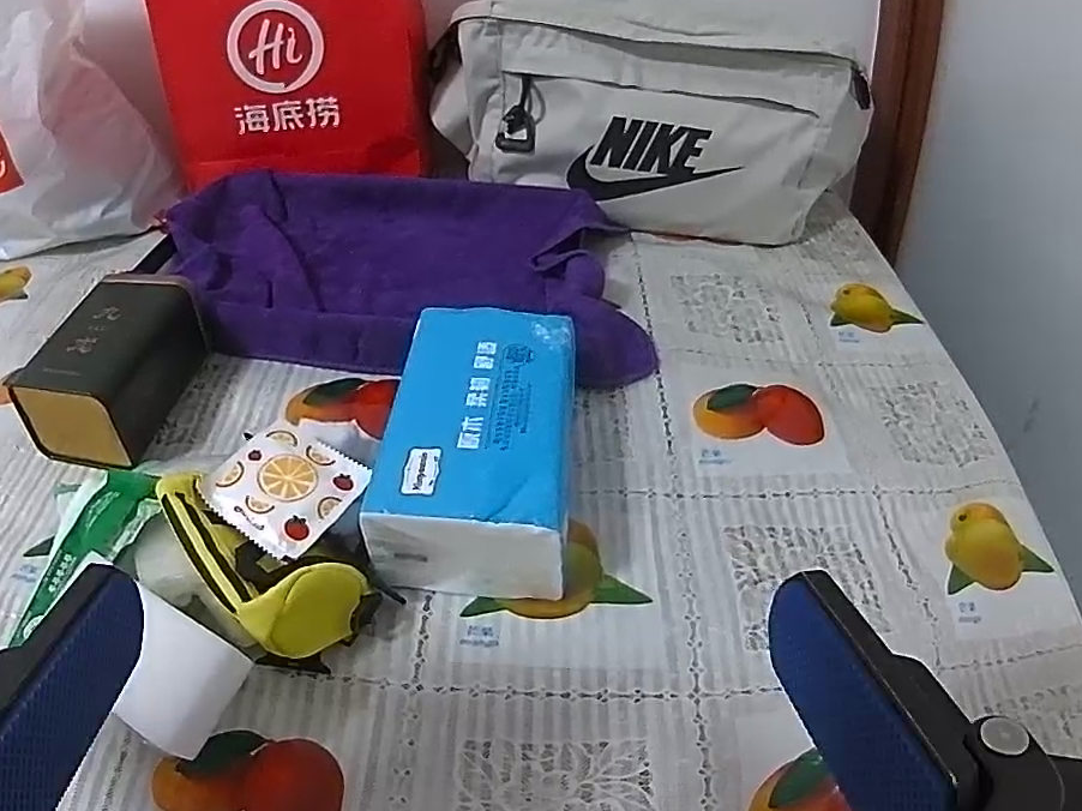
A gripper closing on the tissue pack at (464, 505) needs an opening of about 8.6cm.
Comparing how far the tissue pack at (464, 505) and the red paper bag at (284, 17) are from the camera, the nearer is the tissue pack.
